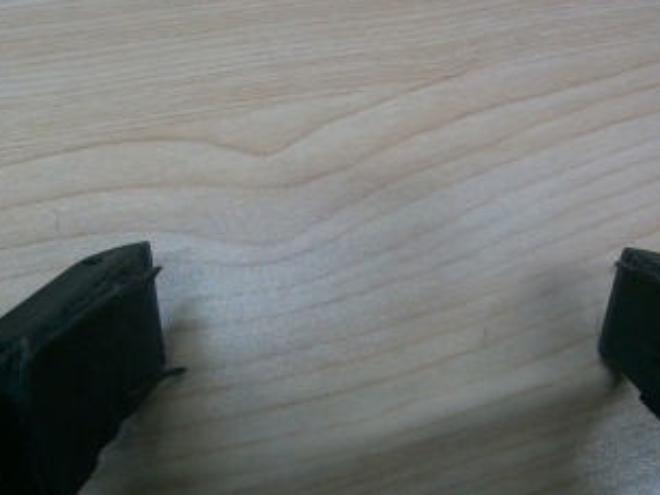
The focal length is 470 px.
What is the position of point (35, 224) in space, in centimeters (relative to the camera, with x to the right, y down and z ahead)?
(-7.3, -0.6, 11.6)

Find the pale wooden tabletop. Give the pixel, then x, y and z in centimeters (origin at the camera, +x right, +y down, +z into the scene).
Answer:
[334, 130], at (0.1, -3.2, 12.7)

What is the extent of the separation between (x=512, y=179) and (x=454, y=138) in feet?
0.06

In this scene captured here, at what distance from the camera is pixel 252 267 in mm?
114

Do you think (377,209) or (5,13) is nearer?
(377,209)

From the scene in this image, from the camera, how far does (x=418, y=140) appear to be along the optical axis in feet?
0.41

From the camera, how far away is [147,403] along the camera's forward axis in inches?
3.93

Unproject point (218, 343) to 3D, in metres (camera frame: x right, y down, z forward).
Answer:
(-0.026, 0.022, 0.108)

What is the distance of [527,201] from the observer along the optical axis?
122mm

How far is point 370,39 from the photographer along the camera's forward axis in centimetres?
13.8

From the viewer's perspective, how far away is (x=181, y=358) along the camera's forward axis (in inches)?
4.20

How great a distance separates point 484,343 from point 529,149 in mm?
55

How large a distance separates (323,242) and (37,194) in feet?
0.24

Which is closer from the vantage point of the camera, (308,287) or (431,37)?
(308,287)

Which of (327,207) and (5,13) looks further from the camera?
(5,13)

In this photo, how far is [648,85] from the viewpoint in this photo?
0.13 m

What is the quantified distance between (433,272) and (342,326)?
26mm

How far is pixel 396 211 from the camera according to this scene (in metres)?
0.12
